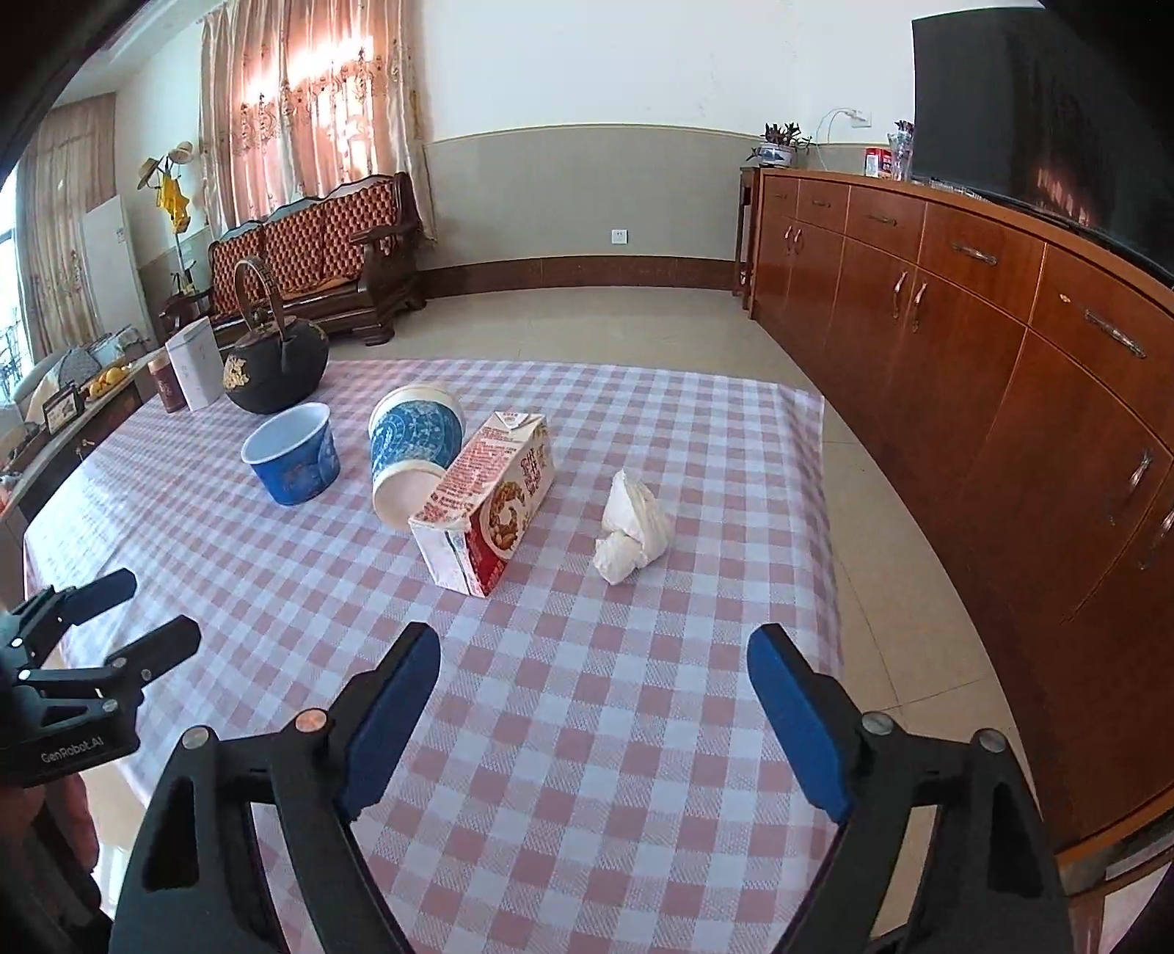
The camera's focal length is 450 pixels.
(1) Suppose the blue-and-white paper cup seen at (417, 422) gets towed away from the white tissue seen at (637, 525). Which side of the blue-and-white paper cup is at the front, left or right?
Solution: Left.
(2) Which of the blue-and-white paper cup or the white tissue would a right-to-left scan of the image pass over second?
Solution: The blue-and-white paper cup.
